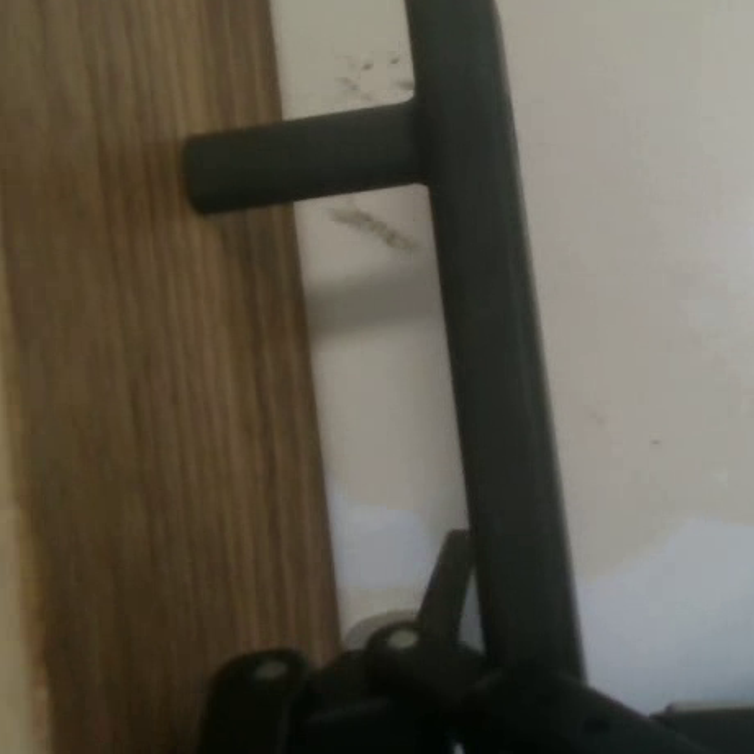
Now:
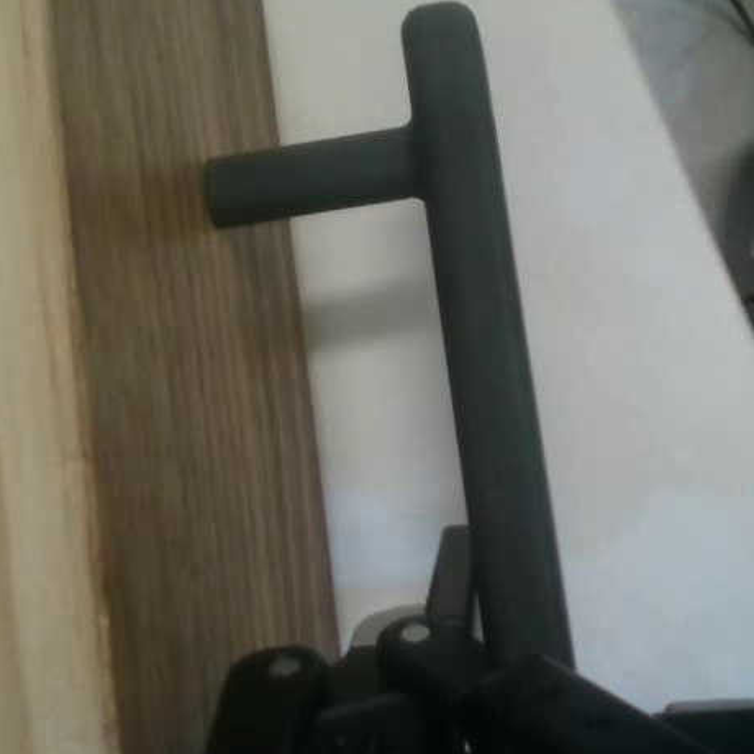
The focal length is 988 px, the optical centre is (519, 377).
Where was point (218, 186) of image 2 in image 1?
moved
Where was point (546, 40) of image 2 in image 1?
out of view
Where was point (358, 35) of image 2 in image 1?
out of view
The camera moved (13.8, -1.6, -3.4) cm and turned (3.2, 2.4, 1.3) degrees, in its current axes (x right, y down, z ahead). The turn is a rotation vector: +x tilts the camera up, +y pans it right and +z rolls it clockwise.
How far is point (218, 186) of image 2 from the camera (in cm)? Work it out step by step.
Same point in image 1: it moved, so can't triangulate
Depth by eye ≈ 18.0 cm
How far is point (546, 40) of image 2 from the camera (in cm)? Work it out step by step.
Same point in image 1: out of view, so can't triangulate
Depth by eye ≈ 25.8 cm
